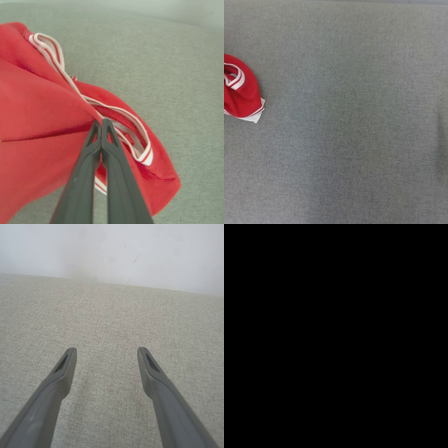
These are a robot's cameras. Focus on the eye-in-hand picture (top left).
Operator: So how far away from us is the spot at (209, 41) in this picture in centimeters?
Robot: ~22.7 cm
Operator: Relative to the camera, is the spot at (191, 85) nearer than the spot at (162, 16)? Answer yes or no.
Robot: yes
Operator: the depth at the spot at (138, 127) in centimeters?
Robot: ~16.4 cm
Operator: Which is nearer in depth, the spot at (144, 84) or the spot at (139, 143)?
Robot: the spot at (139, 143)
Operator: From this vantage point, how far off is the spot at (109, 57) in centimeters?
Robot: ~20.2 cm
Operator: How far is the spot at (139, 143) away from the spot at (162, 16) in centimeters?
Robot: ~21.2 cm
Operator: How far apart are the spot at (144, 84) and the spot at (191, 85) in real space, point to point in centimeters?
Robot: ~6.2 cm
